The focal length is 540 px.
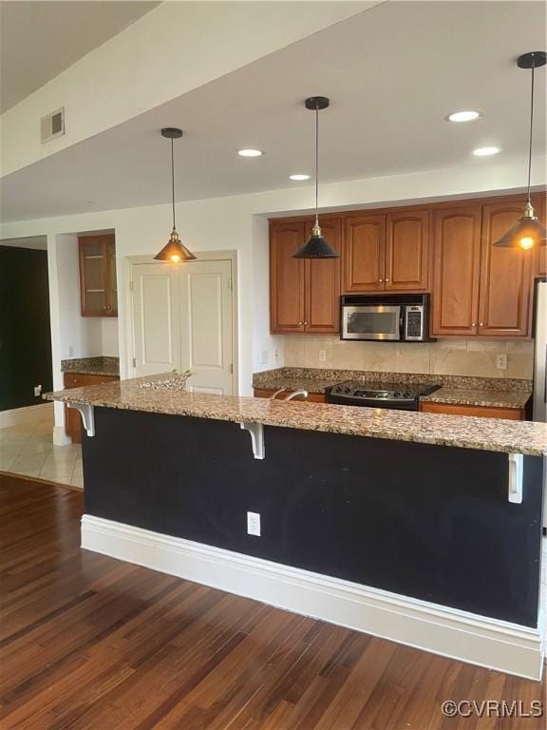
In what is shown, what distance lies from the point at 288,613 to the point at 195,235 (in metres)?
3.35

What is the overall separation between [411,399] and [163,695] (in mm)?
2522

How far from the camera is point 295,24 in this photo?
1.84 m

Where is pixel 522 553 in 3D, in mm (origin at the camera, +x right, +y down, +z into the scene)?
(988, 747, 2150)

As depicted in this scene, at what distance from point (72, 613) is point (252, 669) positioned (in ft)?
3.25

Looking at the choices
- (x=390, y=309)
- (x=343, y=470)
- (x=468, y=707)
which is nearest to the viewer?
(x=468, y=707)

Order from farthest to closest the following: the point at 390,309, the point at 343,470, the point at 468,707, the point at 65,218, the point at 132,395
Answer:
the point at 65,218 > the point at 390,309 > the point at 132,395 > the point at 343,470 > the point at 468,707

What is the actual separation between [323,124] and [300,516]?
194 centimetres

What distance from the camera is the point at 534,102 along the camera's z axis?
239 centimetres

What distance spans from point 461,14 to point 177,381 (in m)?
2.69

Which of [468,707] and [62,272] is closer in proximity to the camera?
[468,707]

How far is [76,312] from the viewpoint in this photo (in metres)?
6.08

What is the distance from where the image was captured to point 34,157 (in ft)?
11.2

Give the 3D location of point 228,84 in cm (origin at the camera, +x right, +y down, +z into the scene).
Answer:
(-18, -113, 219)

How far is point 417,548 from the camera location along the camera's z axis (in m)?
2.37

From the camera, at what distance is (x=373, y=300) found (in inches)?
171

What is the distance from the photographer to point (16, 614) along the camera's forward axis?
2.64m

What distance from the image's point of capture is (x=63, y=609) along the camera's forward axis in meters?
2.68

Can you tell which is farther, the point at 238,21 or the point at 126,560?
the point at 126,560

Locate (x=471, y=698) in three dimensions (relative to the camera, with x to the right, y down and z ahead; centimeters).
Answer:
(74, 125, 203)

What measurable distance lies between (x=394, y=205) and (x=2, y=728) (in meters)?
3.83

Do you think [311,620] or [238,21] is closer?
[238,21]

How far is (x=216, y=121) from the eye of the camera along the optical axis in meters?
2.64
